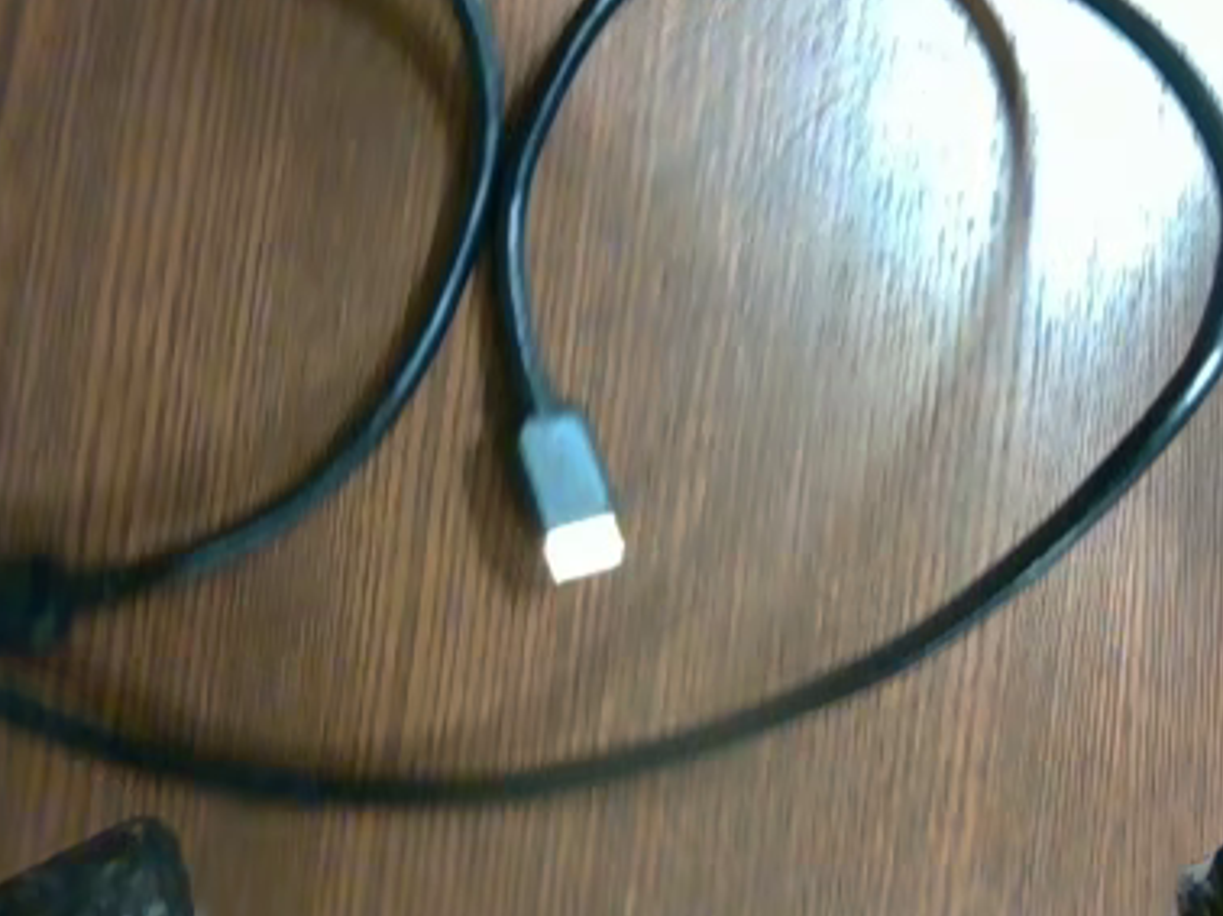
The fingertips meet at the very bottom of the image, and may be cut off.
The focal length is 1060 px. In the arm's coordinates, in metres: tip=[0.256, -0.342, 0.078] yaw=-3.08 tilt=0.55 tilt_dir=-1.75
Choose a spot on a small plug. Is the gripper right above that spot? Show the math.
Small plug: pixel (558, 448)
Spot straight below the gripper: (631, 745)
Offset right in the image ~ -0.014 m
Offset up in the image ~ 0.050 m
Image right, in the arm's axes = (cos(yaw), sin(yaw)) = (cos(-3.08), sin(-3.08)) = (-0.998, -0.062)
Image up, in the arm's axes = (-sin(yaw), cos(yaw)) = (0.062, -0.998)
Move = offset right * image right + offset up * image up = -0.014 * (-0.998, -0.062) + 0.050 * (0.062, -0.998) = (0.017, -0.049) m
New position = tip + move = (0.256, -0.342) + (0.017, -0.049) = (0.273, -0.391) m
Distance to move = sqrt(0.017**2 + (-0.049)**2) = 0.052 m
Lined up (within 0.02 m)? 0.052 >= 0.02, so no
